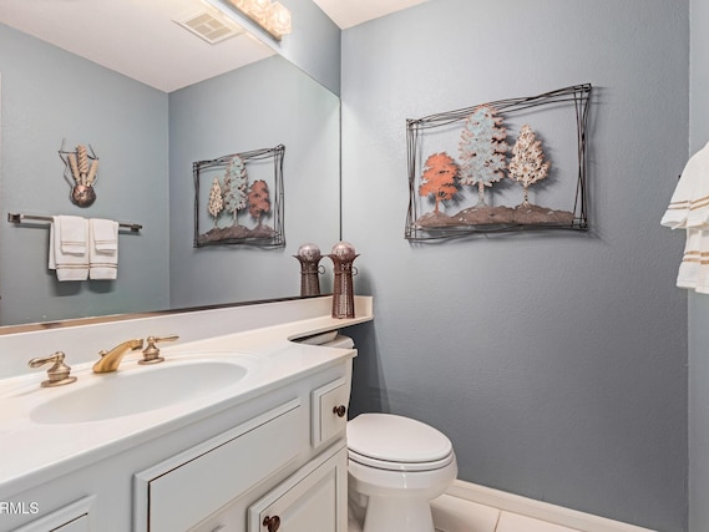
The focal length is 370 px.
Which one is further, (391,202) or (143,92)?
(391,202)

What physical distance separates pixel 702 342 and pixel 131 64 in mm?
1915

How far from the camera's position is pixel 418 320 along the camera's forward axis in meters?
1.77

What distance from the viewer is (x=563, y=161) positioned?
1.47 metres

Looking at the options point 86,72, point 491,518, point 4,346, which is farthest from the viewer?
point 491,518

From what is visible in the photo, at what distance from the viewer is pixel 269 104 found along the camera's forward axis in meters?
1.54

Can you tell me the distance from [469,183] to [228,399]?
1.35m

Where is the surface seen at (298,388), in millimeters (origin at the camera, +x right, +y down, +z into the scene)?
(-131, 284, 856)

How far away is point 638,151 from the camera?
1369mm

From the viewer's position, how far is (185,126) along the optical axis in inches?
45.1

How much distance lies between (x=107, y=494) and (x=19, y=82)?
87cm

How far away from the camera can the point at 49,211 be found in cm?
84

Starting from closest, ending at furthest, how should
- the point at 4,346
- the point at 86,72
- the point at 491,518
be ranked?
the point at 4,346 < the point at 86,72 < the point at 491,518

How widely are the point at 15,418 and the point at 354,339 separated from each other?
146 centimetres

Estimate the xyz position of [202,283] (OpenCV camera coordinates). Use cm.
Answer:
(-51, 6, 122)

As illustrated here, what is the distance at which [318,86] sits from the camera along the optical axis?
6.00 feet

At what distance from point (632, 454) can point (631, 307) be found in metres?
0.55

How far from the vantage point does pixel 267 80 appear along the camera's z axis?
1526 mm

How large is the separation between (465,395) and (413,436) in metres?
0.41

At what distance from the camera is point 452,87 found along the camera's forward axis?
1.69m

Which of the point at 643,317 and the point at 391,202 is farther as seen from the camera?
the point at 391,202

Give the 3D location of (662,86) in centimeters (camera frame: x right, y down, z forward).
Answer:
(110, -64, 133)
